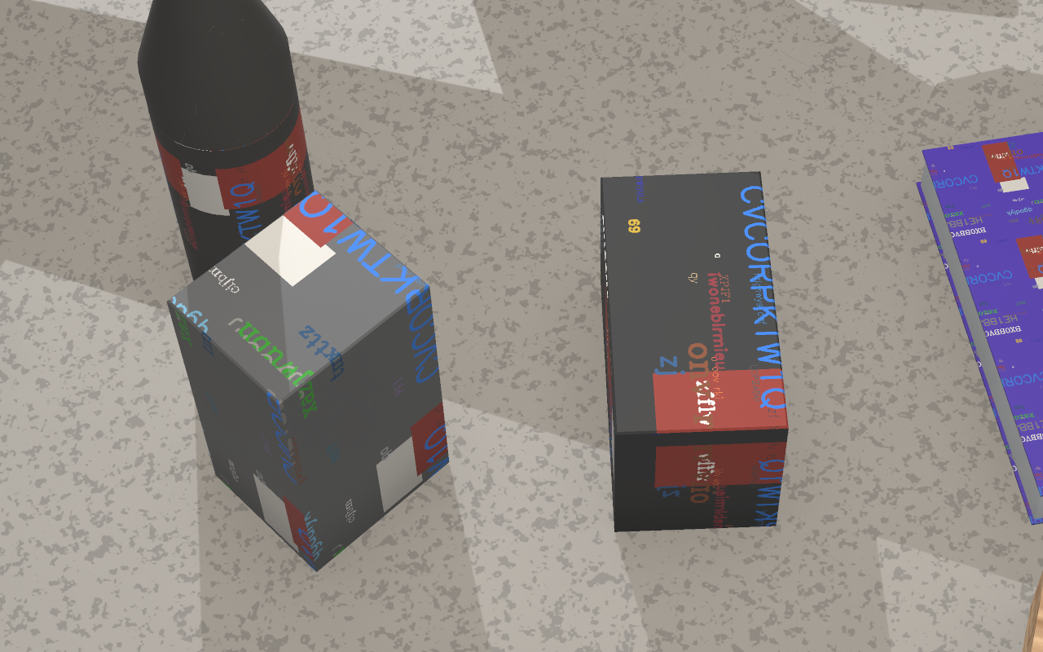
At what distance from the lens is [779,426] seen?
0.847m

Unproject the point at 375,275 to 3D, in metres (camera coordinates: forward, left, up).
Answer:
(0.830, 0.054, 0.019)

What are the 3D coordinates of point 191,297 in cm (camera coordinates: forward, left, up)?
(82.6, 12.2, 1.1)

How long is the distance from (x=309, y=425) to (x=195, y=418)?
0.137 m

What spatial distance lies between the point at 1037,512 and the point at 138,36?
1.571 ft

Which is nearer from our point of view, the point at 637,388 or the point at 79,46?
the point at 637,388

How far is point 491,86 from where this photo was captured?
3.437 ft

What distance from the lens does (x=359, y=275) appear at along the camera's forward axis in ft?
2.722

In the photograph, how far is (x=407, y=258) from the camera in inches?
39.07

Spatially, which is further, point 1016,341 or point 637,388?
point 1016,341

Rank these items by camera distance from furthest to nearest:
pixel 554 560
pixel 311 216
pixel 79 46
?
pixel 79 46, pixel 554 560, pixel 311 216

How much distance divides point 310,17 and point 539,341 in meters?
0.220

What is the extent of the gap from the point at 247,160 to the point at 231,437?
111 mm

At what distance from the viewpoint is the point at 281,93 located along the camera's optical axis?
2.885ft

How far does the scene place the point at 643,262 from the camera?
0.892m

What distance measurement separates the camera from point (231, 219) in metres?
0.920

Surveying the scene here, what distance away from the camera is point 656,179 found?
3.004ft

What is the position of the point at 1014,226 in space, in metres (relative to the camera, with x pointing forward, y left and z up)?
(0.962, -0.212, 0.043)

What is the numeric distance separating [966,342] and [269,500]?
1.004 ft

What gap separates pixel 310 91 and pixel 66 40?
0.124 meters

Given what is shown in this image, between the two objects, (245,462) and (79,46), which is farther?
(79,46)

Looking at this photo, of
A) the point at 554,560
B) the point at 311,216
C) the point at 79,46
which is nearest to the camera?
the point at 311,216

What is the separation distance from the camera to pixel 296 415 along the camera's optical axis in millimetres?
813
